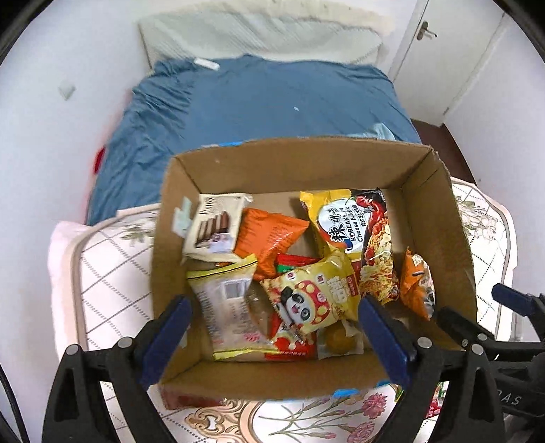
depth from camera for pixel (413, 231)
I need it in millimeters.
271 mm

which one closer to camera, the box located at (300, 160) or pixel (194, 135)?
the box located at (300, 160)

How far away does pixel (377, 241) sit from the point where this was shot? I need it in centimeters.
23.3 cm

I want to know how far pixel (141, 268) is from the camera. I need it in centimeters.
24.8 cm

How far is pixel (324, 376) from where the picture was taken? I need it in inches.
6.5 in

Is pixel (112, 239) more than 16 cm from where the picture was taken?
yes

